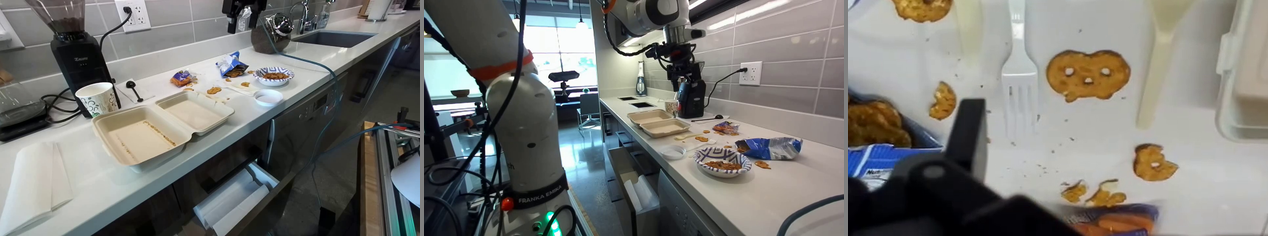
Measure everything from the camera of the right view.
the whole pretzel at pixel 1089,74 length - 62 millimetres.
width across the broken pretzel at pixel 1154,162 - 33 millimetres.
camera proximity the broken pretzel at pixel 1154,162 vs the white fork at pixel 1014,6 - The white fork.
